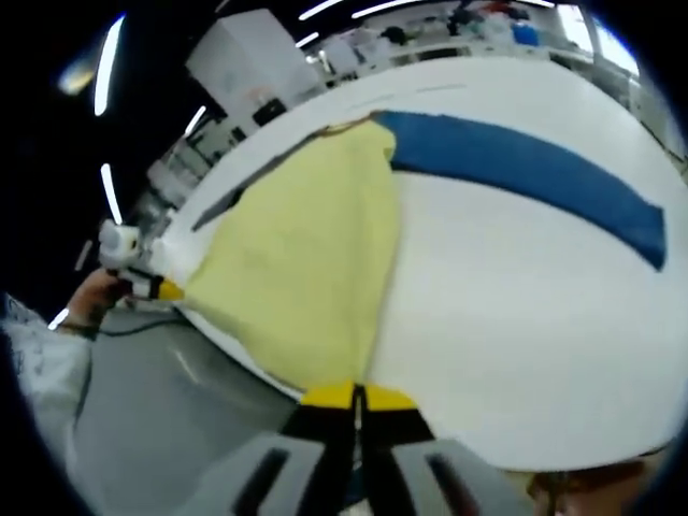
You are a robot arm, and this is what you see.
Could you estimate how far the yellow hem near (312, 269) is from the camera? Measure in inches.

Estimated at 6.9 in.

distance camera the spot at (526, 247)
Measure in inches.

Depth: 4.5 in.

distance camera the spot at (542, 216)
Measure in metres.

The depth is 0.116 m.

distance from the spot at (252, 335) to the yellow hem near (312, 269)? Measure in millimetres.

They're about 75 mm apart.

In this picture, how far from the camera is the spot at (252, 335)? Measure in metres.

0.168 m, roughly.

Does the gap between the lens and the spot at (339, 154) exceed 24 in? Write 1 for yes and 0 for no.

0

